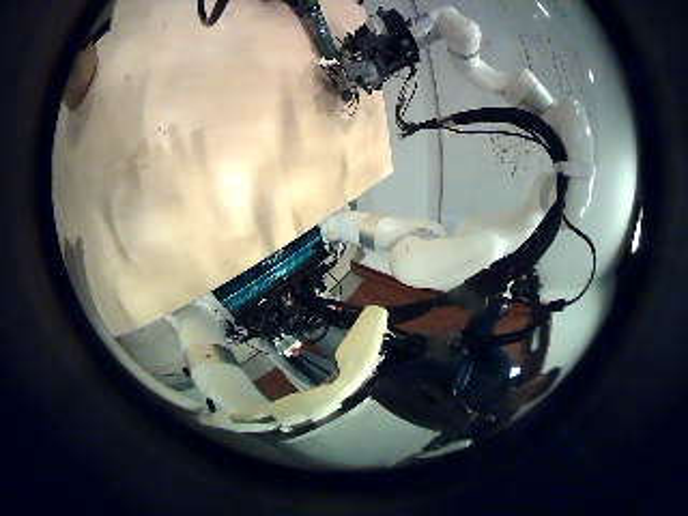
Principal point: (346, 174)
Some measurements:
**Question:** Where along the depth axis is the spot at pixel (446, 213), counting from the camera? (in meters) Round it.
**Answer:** 1.07

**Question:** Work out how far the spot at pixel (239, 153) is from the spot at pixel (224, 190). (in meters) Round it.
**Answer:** 0.07

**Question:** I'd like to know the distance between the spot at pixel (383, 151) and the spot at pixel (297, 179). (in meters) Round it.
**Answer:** 0.42

